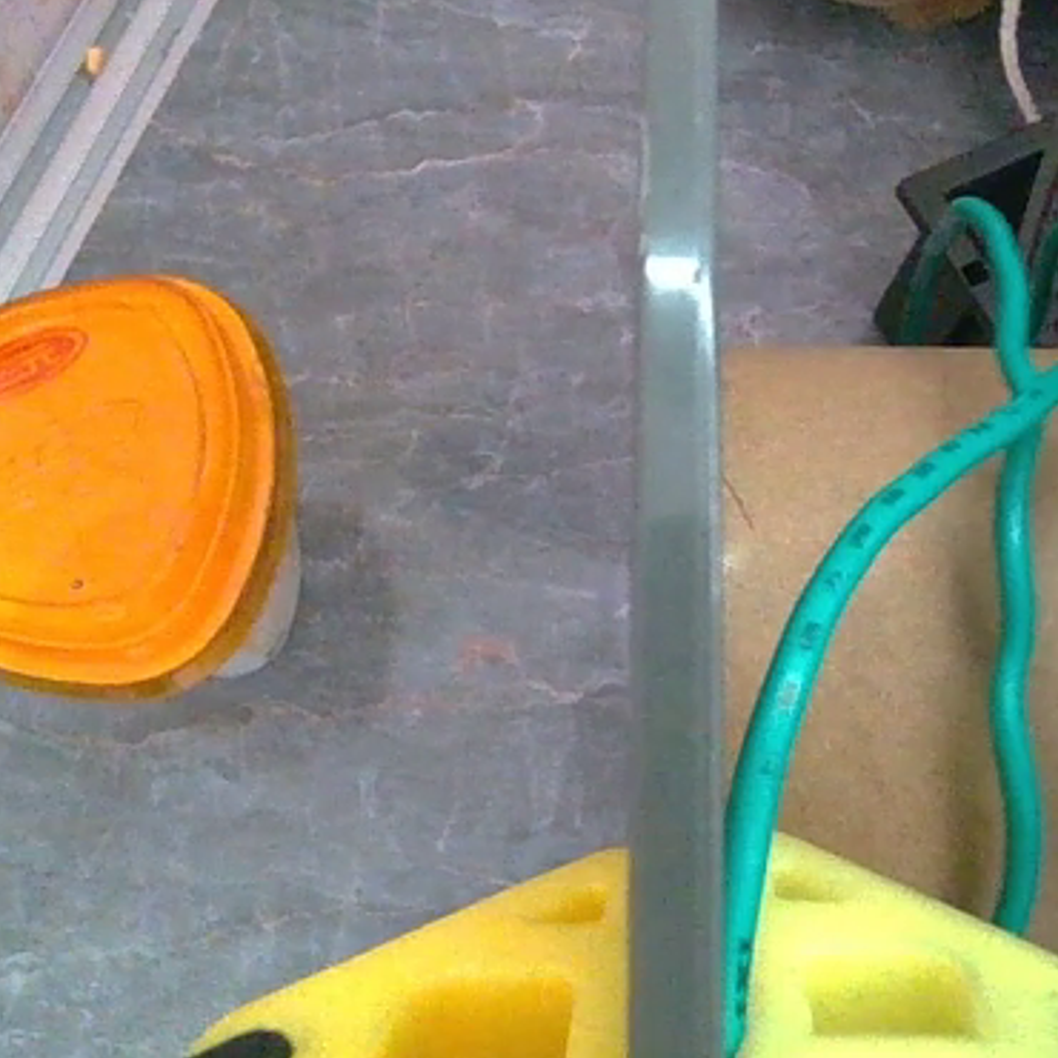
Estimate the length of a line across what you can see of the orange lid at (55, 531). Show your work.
Real size ~ 9.0 cm
Endpoints: (55, 290), (55, 684)
Size in pixels = 684 - 290 = 394 px
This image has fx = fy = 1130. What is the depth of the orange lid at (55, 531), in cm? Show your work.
Distance = focal length * real size / size in pixels = 1130 * 9.0 / 394 = 25.8 cm
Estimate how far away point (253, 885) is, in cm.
31.7
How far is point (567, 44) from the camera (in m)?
0.418
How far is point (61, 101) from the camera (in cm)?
41.0
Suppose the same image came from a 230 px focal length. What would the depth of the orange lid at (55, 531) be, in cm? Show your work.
Distance = focal length * real size / size in pixels = 230 * 9.0 / 394 = 5.3 cm
